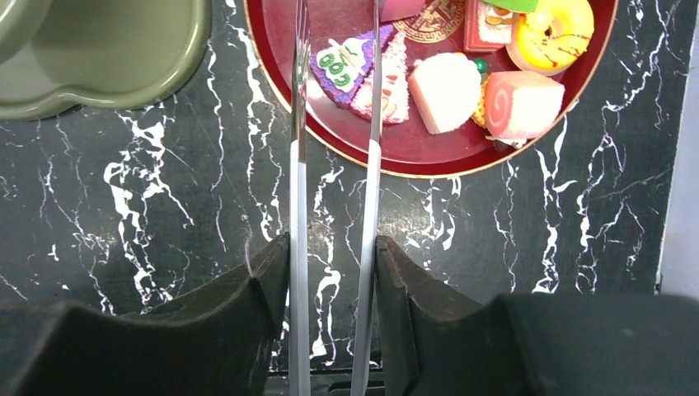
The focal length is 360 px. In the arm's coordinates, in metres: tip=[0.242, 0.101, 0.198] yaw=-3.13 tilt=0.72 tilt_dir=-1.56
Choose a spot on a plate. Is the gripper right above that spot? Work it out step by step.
Plate: pixel (455, 153)
Spot straight below the gripper: (338, 190)
Error right in the picture ~ 0.108 m
Error up in the picture ~ 0.035 m
Picture right, in the arm's axes = (cos(yaw), sin(yaw)) = (cos(-3.13), sin(-3.13)) = (-1.000, -0.012)
Picture up, in the arm's axes = (-sin(yaw), cos(yaw)) = (0.012, -1.000)
Move = error right * picture right + error up * picture up = 0.108 * (-1.000, -0.012) + 0.035 * (0.012, -1.000) = (-0.108, -0.036) m
Target = tip + move = (0.242, 0.101) + (-0.108, -0.036) = (0.134, 0.065) m
Length of the move = sqrt((-0.108)**2 + (-0.036)**2) = 0.114 m
Lined up (within 0.02 m)? 0.114 >= 0.02, so no
